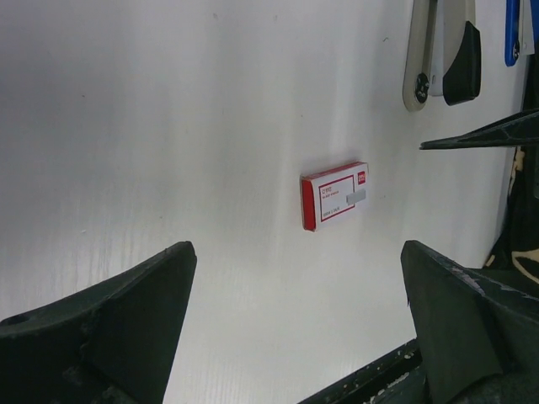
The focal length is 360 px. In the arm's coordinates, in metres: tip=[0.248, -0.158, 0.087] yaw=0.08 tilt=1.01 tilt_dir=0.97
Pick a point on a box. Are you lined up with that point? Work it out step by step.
Box: pixel (334, 199)
Going straight down, the gripper lands at: (199, 220)
Offset right in the picture ~ 0.107 m
Offset up in the picture ~ 0.000 m
Picture right, in the arm's axes = (cos(yaw), sin(yaw)) = (cos(0.08), sin(0.08)) = (0.997, 0.080)
Picture up, in the arm's axes = (-sin(yaw), cos(yaw)) = (-0.080, 0.997)
Move = offset right * picture right + offset up * picture up = 0.107 * (0.997, 0.080) + 0.000 * (-0.080, 0.997) = (0.107, 0.009) m
New position = tip + move = (0.248, -0.158) + (0.107, 0.009) = (0.355, -0.149) m
Distance to move = sqrt(0.107**2 + 0.009**2) = 0.107 m
Lined up (within 0.02 m)? 0.107 >= 0.02, so no
